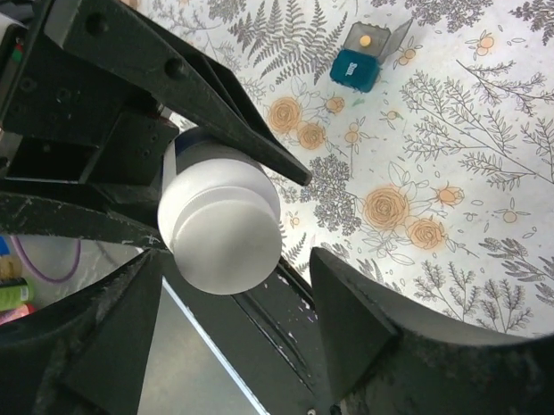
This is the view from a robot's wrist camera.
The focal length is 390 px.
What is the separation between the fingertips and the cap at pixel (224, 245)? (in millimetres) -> roughly 15 millimetres
